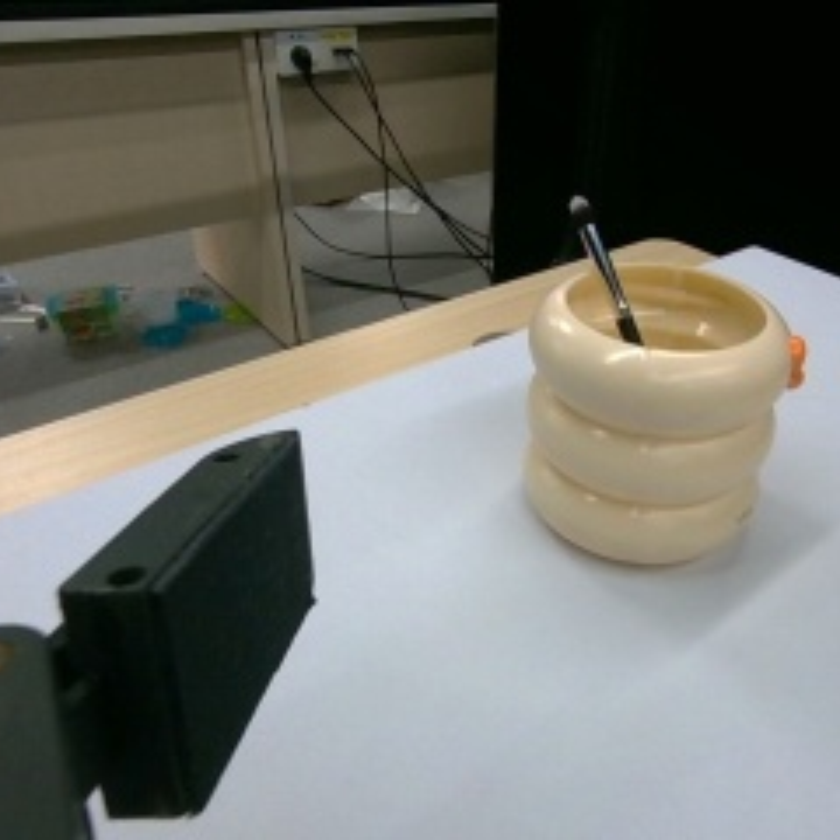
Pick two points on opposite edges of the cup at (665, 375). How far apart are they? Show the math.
Actual size ≈ 12.4 cm
Edges: (656, 560), (671, 266)
Apparent size = √((671 − 656)² + (560 − 266)²) = 294 px
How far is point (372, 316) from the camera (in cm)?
191.9
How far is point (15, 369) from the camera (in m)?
1.68
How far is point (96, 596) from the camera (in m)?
0.06
